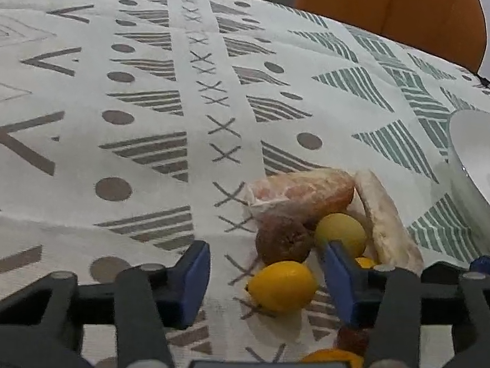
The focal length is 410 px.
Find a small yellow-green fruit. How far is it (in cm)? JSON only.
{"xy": [343, 228], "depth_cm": 19.8}
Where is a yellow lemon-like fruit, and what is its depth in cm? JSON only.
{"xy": [284, 286], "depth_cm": 16.4}
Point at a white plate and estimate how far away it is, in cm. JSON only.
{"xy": [488, 145], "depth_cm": 33.8}
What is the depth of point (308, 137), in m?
0.276
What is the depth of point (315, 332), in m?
0.169
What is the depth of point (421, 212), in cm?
25.8
